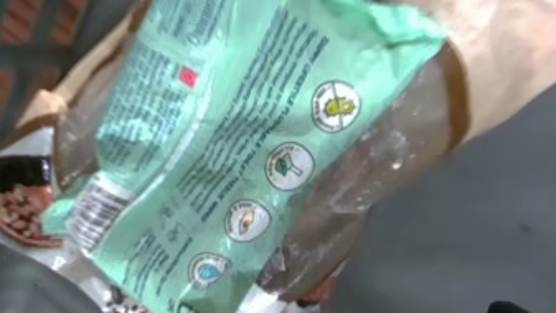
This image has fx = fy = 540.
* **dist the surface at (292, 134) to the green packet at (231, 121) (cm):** 2
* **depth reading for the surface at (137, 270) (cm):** 16
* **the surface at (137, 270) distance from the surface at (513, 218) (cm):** 12
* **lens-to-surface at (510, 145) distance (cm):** 18
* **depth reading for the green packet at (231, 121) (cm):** 15
